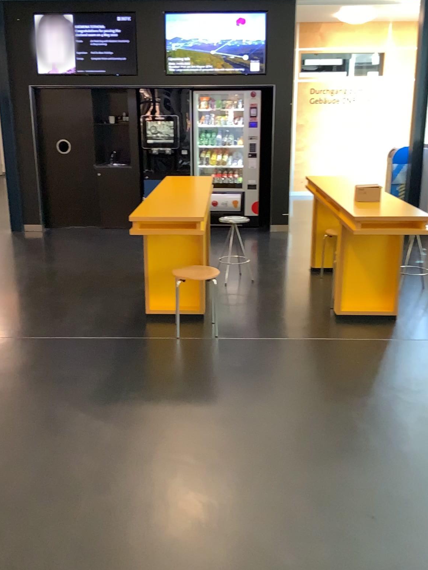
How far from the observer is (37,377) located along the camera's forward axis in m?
3.60

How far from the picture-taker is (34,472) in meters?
2.68

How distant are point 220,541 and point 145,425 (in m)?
0.93

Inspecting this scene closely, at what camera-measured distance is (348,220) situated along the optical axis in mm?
3995

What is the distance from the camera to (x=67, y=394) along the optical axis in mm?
3398

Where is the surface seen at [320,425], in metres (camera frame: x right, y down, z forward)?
(0.55, 0.73, 3.10)

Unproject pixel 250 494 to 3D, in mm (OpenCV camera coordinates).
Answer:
(157, 890, 2541)

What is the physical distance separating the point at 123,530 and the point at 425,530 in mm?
1174

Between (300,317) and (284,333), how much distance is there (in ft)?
1.21

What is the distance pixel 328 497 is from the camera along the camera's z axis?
253cm

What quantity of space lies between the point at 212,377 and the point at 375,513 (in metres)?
1.43

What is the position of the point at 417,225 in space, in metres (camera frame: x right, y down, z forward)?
(1.38, -0.40, 3.98)

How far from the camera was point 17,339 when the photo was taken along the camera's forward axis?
4.17m

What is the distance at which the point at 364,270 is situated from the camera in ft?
14.8

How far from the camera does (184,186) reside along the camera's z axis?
13.6 feet

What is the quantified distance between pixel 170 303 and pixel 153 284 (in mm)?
203

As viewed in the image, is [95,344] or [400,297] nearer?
[95,344]

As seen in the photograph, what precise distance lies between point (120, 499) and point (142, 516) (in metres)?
0.15

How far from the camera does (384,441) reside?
2941 mm

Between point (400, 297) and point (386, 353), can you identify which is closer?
point (386, 353)
